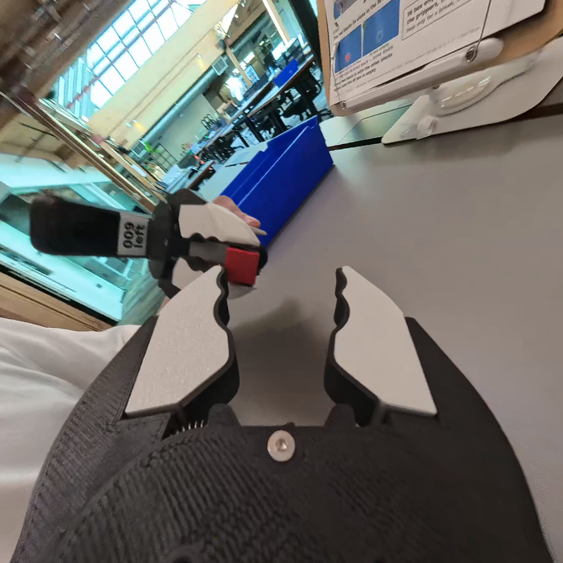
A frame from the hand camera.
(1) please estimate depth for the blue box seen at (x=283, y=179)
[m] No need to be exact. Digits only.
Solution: 0.47
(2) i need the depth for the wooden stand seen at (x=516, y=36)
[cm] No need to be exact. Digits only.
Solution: 21
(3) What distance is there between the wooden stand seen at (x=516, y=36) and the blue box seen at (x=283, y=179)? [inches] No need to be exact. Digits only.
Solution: 13
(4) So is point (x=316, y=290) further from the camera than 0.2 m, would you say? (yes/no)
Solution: yes
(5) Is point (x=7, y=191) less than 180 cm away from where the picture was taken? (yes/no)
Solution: no
